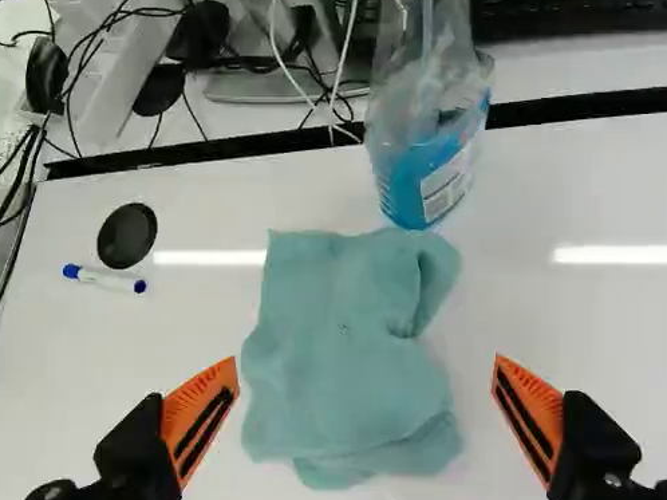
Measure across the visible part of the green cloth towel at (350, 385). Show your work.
True size ≈ 22.7 cm
Endpoints: (349, 238), (351, 484)
Apparent size = √((351 - 349)² + (484 - 238)²) = 246 px
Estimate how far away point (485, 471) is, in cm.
26.9
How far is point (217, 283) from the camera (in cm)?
36.4
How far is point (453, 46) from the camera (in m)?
0.172
